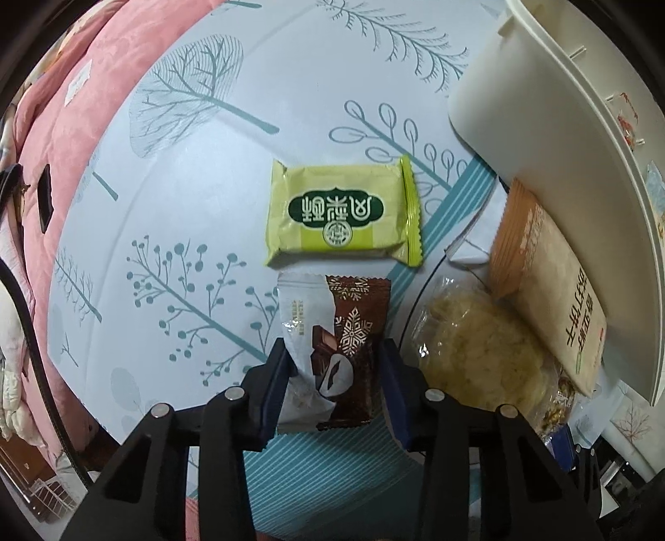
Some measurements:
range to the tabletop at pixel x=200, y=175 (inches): 4
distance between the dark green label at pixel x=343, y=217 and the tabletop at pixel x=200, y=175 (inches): 3
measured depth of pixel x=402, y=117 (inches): 4
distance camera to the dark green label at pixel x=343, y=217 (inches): 4
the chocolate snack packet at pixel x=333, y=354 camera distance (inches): 4
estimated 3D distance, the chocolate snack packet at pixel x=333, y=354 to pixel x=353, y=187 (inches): 3
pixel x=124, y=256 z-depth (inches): 5
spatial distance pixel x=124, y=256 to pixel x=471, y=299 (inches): 8
